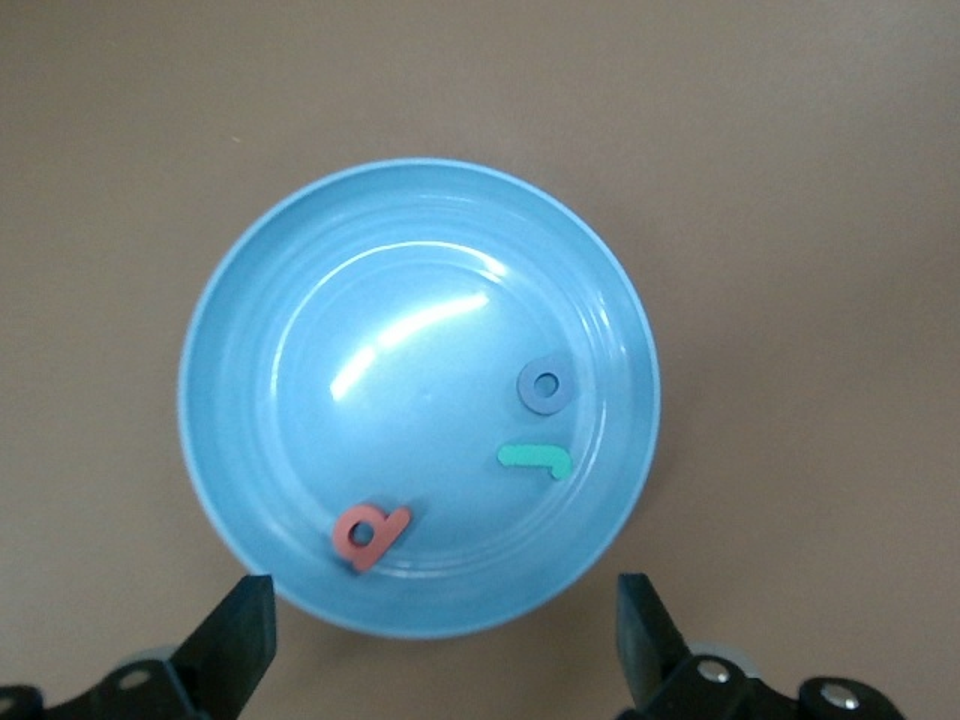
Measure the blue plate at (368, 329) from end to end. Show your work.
Real size ~ 19.7 cm
Opposite edges: (179, 398), (659, 398)
Size in pixels = 659 - 179 = 480 px
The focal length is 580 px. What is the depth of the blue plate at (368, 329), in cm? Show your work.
Depth = focal length * real size / size in pixels = 580 * 19.7 / 480 = 23.8 cm
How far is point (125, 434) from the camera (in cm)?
25.3
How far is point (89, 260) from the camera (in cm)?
25.6
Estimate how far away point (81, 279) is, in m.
0.255
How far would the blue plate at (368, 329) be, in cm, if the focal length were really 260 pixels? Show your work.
Depth = focal length * real size / size in pixels = 260 * 19.7 / 480 = 10.7 cm
